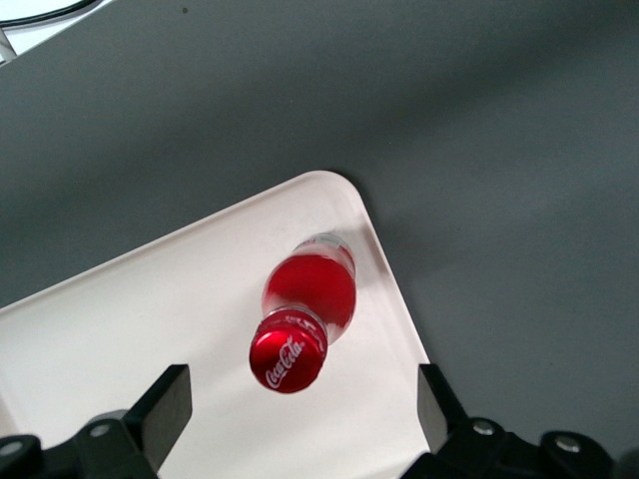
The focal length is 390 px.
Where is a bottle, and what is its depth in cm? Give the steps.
Pixel: (310, 288)
Endpoints: (264, 288), (339, 335)
Size in the image = sqrt((339 - 264)**2 + (335 - 288)**2) = 89 px
Real size ~ 4.9 cm
Distance from the camera = focal length * real size / size in the image = 390 * 4.9 / 89 = 21.5 cm
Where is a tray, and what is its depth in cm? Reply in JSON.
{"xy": [85, 344], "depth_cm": 32.8}
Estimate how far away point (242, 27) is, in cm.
29.7
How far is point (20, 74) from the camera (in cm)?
30.6
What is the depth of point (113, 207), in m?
0.315
